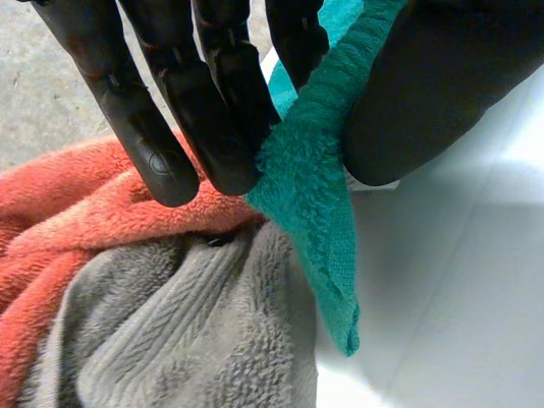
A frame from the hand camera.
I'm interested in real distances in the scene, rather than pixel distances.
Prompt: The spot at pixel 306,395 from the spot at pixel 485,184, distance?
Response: 0.098 m

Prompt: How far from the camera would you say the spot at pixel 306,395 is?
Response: 0.142 m

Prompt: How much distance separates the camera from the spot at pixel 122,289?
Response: 0.169 m

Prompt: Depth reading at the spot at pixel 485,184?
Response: 0.140 m

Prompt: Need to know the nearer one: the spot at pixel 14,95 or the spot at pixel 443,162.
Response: the spot at pixel 443,162

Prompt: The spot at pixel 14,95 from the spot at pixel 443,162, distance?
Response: 0.579 m

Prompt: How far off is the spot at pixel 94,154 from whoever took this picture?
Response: 0.204 m

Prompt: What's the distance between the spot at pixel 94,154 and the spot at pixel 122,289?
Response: 0.076 m

